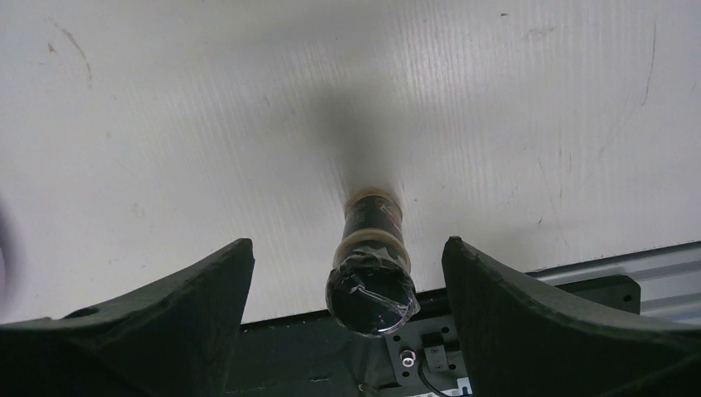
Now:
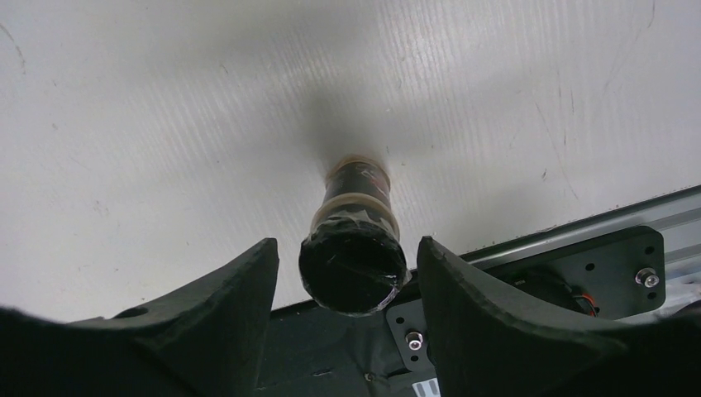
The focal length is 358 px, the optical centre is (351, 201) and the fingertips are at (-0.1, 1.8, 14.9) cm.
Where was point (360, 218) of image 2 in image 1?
[381, 256]
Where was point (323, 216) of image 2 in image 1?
[348, 248]
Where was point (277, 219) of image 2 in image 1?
[297, 237]
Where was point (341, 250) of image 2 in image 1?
[364, 282]
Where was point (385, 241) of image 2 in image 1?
[401, 278]
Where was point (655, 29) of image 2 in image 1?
[647, 107]
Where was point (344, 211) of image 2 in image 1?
[367, 247]
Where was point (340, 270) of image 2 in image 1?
[361, 298]
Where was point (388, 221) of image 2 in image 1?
[404, 258]
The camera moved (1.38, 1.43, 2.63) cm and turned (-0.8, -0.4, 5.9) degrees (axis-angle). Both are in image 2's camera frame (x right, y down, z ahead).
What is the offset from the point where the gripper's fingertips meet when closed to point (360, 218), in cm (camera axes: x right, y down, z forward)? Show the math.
Match in image 1: (381, 256)
Lens distortion: small
Without the rotation = (381, 256) rotated by (0.8, 0.4, -5.9) degrees = (389, 247)
Disparity in x = 389 - 360 = 29 px
Pixels from centre = 389 - 351 = 38 px
Depth = (focal length × move right - pixels from centre × move ahead) / disparity = (358 × 1.38 - 38 × 2.63) / 29 = (494.04 - 99.94) / 29 = 394.1 / 29 = 13.6 cm
Right of the camera = (x - centre x) × depth / focal length = (360 - 351) × 13.6 / 358 = 0.3 cm
Down from the camera = (y - centre y) × depth / focal length = (218 - 201) × 13.6 / 358 = 0.6 cm
From the fingertips = (right, down, depth) - fingertips = (0.3, 0.6, 13.6) - (-0.1, 1.8, 14.9) = (0.4, -1.2, -1.3) cm
Is that point where the fingertips would close? maybe
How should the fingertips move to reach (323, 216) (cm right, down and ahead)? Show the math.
Match in image 1: (348, 248)
Lens distortion: small
Without the rotation = (348, 248) rotated by (0.8, 0.4, -5.9) degrees = (355, 243)
Disparity in x = 355 - 323 = 32 px
Pixels from centre = 355 - 351 = 4 px
Depth = (focal length × move right - pixels from centre × move ahead) / disparity = (358 × 1.38 - 4 × 2.63) / 32 = (494.04 - 10.52) / 32 = 483.52 / 32 = 15.1 cm
Right of the camera = (x - centre x) × depth / focal length = (323 - 351) × 15.1 / 358 = -1.2 cm
Down from the camera = (y - centre y) × depth / focal length = (216 - 201) × 15.1 / 358 = 0.6 cm
From the fingertips = (right, down, depth) - fingertips = (-1.2, 0.6, 15.1) - (-0.1, 1.8, 14.9) = (-1.1, -1.2, 0.2) cm
Is that point where the fingertips would close? maybe
